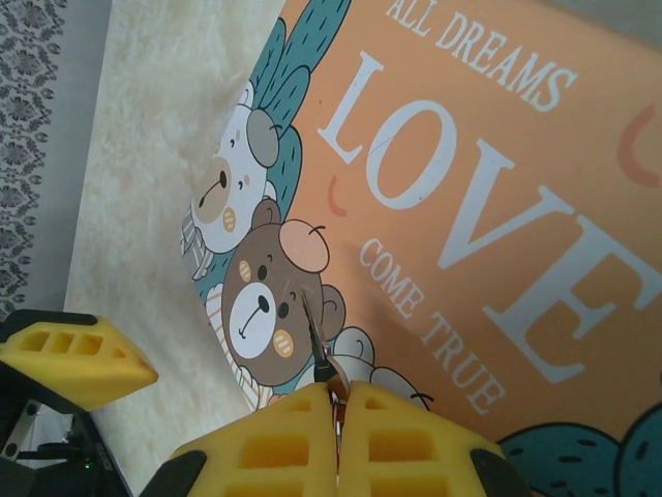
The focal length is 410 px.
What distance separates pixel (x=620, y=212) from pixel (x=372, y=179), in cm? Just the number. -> 5.2
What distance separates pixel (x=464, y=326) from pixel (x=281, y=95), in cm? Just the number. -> 9.0
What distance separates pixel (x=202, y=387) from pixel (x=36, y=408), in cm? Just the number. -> 10.1
